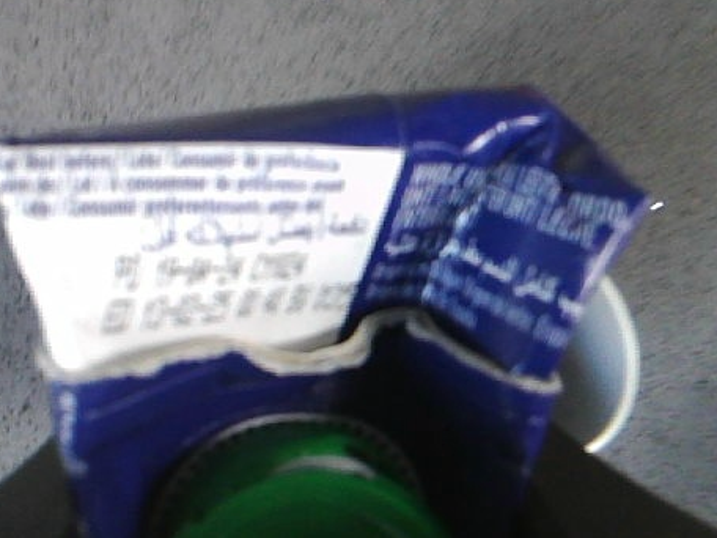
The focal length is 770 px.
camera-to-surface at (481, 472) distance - 84 mm
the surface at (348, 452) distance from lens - 81 mm
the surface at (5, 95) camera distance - 345 mm
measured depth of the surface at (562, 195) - 73 mm
